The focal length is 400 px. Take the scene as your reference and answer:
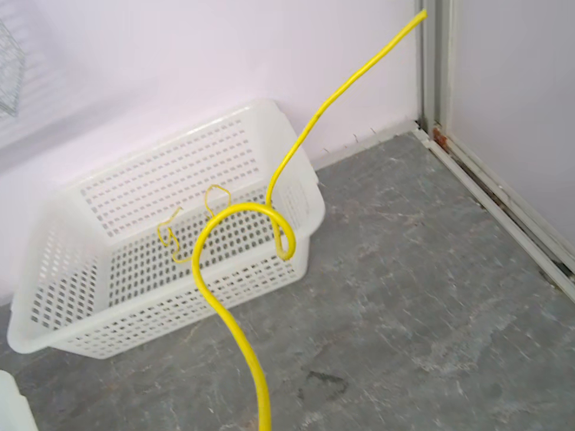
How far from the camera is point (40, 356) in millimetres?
488

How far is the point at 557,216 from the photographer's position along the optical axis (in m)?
0.457

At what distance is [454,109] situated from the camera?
58.6cm

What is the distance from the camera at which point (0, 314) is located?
568 millimetres

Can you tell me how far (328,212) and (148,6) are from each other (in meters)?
0.309

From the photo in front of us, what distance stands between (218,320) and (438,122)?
0.421 m

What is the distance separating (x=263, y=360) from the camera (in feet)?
1.335

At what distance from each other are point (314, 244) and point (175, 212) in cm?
22.8

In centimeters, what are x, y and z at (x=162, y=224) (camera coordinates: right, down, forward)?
(-19.1, 1.4, 59.3)

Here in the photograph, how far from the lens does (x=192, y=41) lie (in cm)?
49.6

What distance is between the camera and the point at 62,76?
1.566 feet

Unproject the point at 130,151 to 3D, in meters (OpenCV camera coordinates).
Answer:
(-0.221, -0.082, 0.553)

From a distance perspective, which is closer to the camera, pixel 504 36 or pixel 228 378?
pixel 228 378

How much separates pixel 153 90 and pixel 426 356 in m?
0.433

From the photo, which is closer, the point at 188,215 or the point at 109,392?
the point at 109,392

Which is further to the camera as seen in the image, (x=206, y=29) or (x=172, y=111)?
(x=172, y=111)

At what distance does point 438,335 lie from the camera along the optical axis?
0.380m

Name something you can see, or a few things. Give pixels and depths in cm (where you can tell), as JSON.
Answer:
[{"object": "long yellow cable", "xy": [262, 394]}, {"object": "short yellow cable", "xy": [168, 236]}, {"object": "corner post", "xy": [433, 39], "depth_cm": 54.4}]
